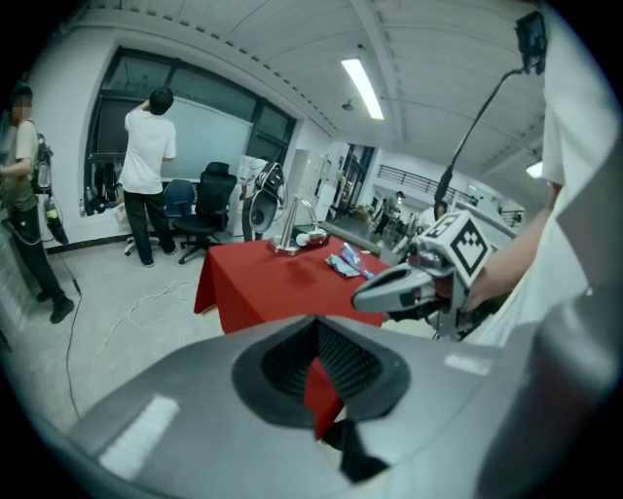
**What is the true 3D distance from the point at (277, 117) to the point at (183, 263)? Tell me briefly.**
It comes to 3.26 m.

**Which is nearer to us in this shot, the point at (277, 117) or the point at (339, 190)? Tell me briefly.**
It looks like the point at (277, 117) is nearer.

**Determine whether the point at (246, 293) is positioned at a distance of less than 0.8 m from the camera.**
yes

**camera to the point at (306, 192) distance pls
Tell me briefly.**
It's roughly 3.19 m from the lens.

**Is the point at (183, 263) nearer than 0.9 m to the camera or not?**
no

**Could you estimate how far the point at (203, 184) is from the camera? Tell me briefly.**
Approximately 1.49 m.

